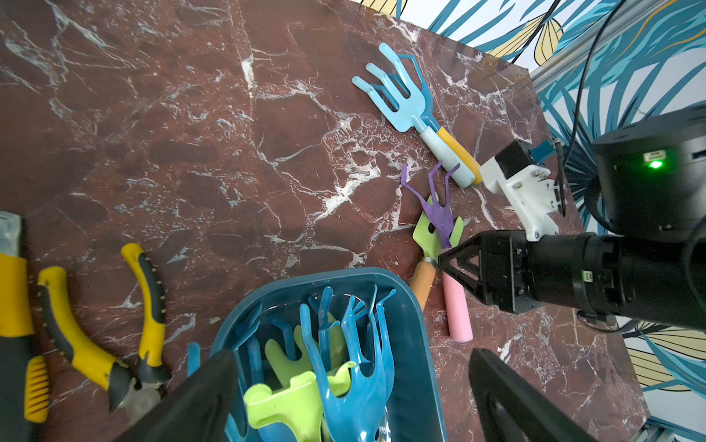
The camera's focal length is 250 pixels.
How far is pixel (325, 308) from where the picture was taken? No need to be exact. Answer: 20 centimeters
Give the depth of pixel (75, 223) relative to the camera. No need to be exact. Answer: 18 centimeters
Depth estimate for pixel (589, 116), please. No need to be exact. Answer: 55 centimeters
